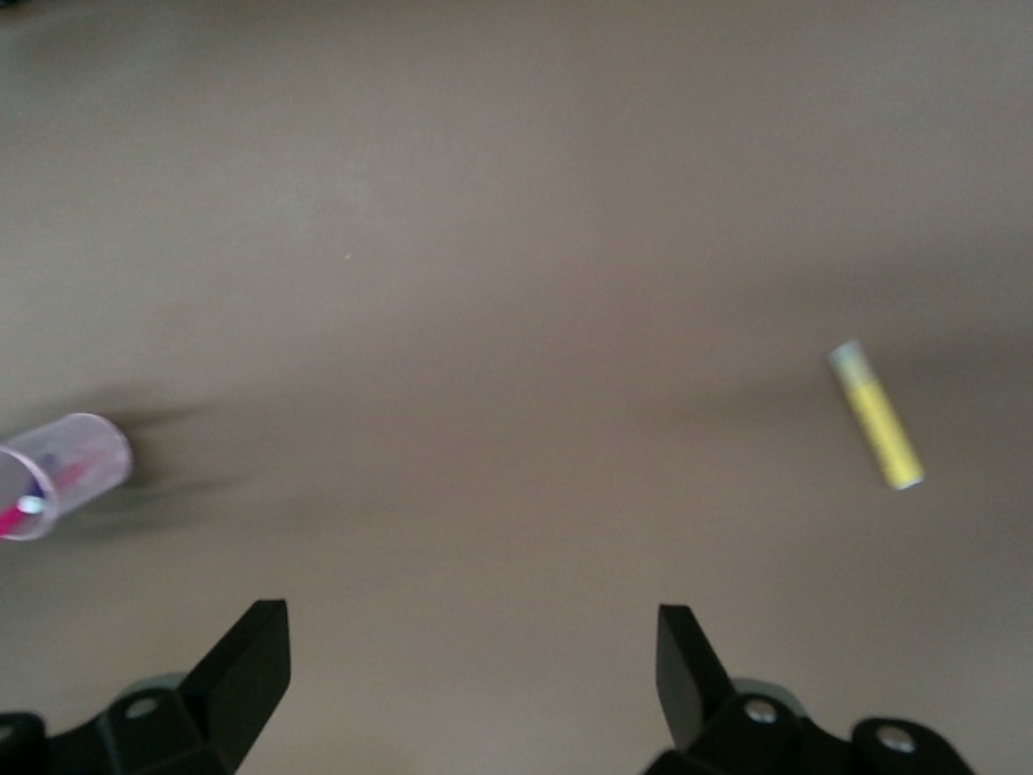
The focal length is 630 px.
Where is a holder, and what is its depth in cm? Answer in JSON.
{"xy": [68, 465], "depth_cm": 55.4}
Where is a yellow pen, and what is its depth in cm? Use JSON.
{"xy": [877, 414], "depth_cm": 50.7}
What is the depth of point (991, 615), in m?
0.54
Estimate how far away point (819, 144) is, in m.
0.46
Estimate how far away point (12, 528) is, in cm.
55.2
